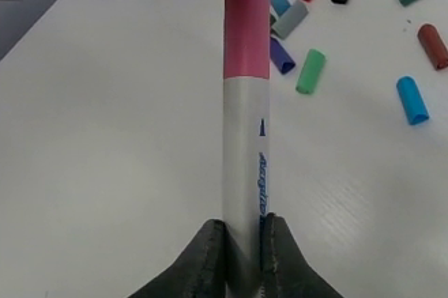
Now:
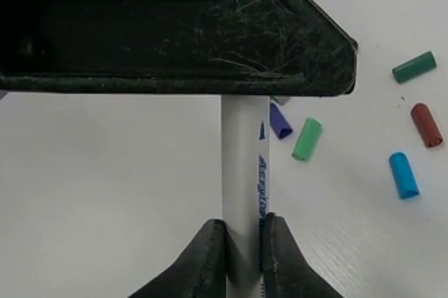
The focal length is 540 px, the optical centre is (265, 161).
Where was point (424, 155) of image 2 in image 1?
[432, 77]
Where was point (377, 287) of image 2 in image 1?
[389, 216]
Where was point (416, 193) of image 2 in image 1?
[425, 118]
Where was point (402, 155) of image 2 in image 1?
[410, 80]
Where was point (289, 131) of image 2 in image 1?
[291, 65]
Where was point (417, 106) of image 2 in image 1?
[424, 28]
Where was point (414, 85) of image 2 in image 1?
[420, 6]
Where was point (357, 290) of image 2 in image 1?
[368, 221]
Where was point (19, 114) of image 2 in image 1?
[21, 73]
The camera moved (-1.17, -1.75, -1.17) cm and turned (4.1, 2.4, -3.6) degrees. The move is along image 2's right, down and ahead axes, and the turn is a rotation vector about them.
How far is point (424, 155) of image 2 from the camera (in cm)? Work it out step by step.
Match in image 1: (432, 77)
Lens distortion: small
Without the rotation = (432, 77) rotated by (-4.1, -2.4, 3.6) degrees = (410, 127)
Shift in y = 127 − 155 = -28 px
Pixels from centre = 127 − 161 = -34 px
Depth = (focal length × move down − pixels from centre × move ahead) / shift = (540 × (-1.75) − (-34) × (-1.17)) / (-28) = (-945 − 39.78) / (-28) = -984.78 / (-28) = 35.2 cm
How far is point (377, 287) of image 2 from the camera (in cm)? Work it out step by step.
Match in image 1: (389, 216)
Lens distortion: small
Without the rotation = (389, 216) rotated by (-4.1, -2.4, 3.6) degrees = (362, 262)
Shift in y = 262 − 287 = -25 px
Pixels from centre = 262 − 161 = 101 px
Depth = (focal length × move down − pixels from centre × move ahead) / shift = (540 × (-1.75) − 101 × (-1.17)) / (-25) = (-945 − (-118.17)) / (-25) = -826.83 / (-25) = 33.1 cm
